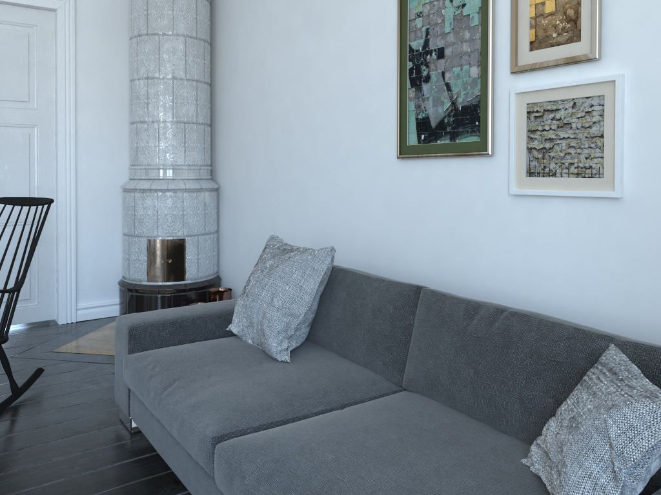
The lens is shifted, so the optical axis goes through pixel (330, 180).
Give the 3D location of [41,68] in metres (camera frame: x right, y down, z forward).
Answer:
(-2.15, -0.83, 4.23)

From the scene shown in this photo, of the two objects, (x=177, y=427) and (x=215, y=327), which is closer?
(x=177, y=427)

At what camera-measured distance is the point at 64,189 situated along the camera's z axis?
14.0 feet

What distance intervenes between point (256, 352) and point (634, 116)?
5.53 feet

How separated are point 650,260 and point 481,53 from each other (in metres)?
1.01

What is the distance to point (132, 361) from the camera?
2.38 meters

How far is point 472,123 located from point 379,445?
134 centimetres

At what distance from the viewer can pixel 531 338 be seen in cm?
169

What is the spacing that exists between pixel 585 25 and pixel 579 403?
126 cm

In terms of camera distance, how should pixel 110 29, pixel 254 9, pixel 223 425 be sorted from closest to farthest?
pixel 223 425 < pixel 254 9 < pixel 110 29

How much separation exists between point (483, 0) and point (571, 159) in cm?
76

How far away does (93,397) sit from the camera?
289 centimetres

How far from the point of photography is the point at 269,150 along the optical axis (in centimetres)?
379

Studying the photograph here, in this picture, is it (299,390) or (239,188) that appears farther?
(239,188)

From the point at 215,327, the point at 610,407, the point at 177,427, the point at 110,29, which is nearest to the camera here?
the point at 610,407

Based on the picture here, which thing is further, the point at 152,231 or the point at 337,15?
the point at 152,231

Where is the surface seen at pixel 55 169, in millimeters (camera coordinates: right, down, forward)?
(-2079, -76, 4292)

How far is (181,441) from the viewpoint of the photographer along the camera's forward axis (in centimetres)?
184

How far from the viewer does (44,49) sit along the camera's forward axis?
424 cm

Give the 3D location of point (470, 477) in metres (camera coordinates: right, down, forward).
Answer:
(0.35, 0.75, 1.43)

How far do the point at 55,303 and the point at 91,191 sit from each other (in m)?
0.89

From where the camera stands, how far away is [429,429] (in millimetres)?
1693

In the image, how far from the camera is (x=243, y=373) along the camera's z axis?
7.12ft
